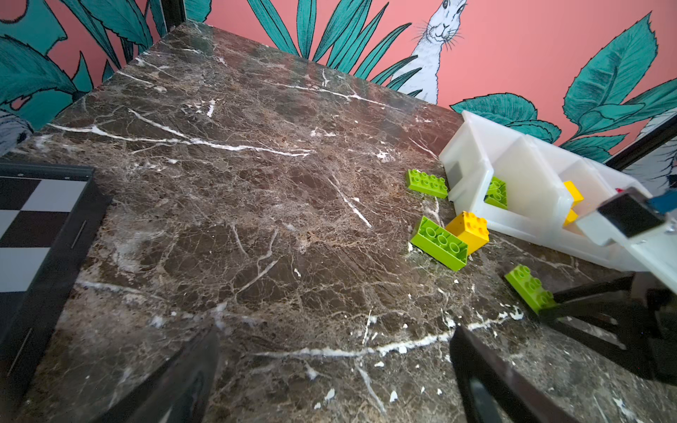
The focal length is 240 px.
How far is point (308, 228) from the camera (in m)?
0.269
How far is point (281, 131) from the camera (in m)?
0.355
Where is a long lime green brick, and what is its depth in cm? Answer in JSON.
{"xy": [433, 238], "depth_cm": 28.8}
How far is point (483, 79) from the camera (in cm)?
56.9
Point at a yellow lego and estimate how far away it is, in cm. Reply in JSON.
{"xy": [466, 226], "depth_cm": 29.0}
